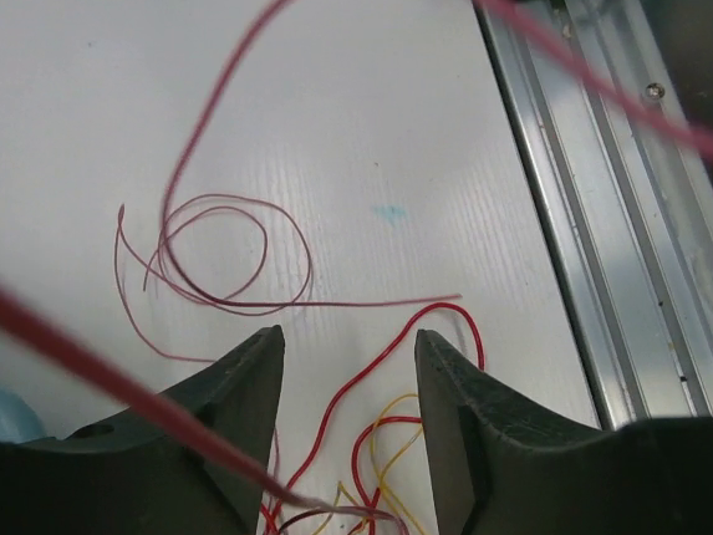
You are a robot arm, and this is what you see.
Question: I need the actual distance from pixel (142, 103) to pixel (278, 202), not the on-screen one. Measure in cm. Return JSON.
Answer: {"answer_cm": 11.1}

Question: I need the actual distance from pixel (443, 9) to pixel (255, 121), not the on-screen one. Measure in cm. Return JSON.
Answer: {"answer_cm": 13.4}

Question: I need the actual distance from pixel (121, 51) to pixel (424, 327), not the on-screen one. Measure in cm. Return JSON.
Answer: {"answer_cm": 25.8}

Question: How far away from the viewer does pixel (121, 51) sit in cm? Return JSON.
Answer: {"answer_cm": 31.5}

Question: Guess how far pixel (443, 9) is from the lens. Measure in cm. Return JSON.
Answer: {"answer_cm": 30.0}

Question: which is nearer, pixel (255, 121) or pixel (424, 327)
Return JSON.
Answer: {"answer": "pixel (424, 327)"}

